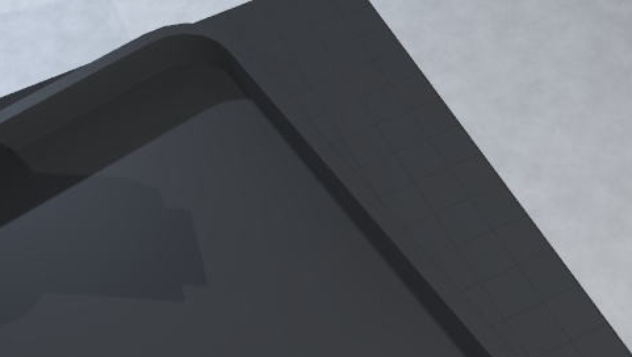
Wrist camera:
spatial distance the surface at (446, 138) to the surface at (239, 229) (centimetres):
11.5
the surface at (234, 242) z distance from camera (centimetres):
27.4
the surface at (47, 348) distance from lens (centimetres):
24.9
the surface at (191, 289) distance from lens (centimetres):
26.2
